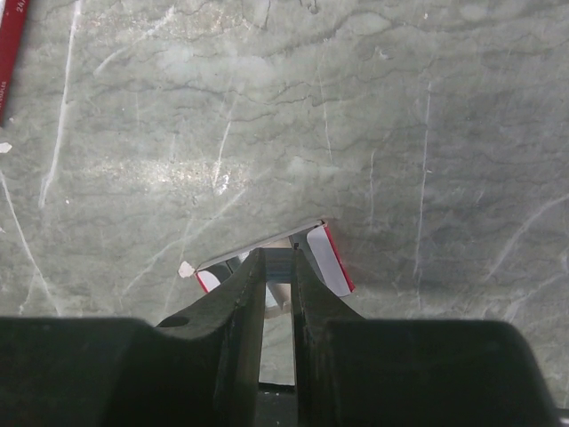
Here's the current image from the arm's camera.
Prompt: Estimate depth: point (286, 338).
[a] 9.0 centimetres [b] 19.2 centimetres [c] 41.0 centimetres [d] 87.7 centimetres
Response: b

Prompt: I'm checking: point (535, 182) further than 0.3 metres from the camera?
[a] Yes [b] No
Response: b

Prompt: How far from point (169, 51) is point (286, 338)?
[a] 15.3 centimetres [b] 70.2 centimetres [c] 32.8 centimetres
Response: a

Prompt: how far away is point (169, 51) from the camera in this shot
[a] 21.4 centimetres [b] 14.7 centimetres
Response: b

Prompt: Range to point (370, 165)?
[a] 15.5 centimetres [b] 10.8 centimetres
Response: a

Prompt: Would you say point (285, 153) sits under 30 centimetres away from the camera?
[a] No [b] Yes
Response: b

